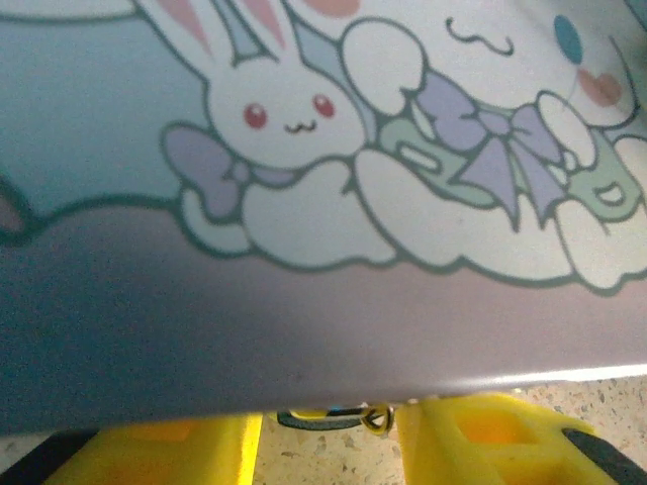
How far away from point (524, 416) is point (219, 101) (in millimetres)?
68

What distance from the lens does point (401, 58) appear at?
1.70 inches

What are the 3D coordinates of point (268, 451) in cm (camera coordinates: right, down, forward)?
(-1.3, 5.0, 9.3)

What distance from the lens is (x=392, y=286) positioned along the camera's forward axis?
1.45 inches

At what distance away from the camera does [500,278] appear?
41 millimetres

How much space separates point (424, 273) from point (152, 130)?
2.7cm

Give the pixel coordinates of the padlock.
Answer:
[326,418]

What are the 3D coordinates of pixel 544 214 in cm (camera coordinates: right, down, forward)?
(2.6, -0.3, 4.5)

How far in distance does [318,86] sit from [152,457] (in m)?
0.057

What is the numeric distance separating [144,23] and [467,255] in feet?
0.122

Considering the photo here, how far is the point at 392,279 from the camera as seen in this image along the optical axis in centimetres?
3.7

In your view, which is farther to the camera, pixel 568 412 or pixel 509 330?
pixel 568 412

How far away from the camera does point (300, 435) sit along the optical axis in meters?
0.097

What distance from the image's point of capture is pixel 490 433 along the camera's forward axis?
0.069 m

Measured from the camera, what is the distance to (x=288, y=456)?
94mm

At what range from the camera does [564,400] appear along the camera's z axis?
0.133 meters

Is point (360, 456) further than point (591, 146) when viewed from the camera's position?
Yes

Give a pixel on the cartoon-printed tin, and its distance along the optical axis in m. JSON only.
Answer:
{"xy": [324, 202], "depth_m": 0.036}

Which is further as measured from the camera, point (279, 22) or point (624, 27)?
point (624, 27)
